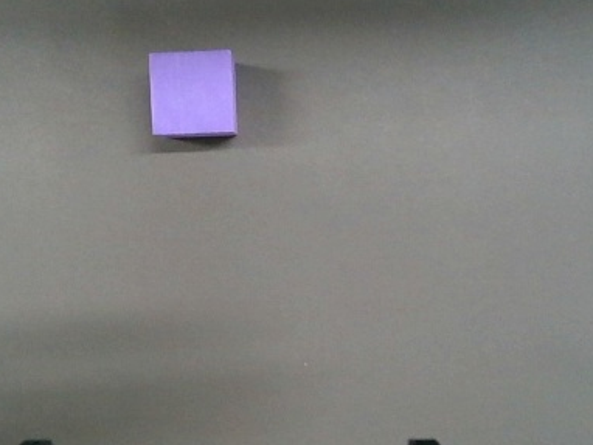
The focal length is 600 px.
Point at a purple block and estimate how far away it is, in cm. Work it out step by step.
Location: (194, 103)
Edges: (150, 95), (234, 92)
Size in the image = √((234 − 150)² + (95 − 92)²) = 84 px
True size ≈ 6.1 cm
Depth = focal length × true size / size in the image = 600 × 6.1 / 84 = 43.6 cm
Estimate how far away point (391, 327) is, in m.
0.530
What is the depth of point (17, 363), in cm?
53.7
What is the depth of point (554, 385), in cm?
53.6
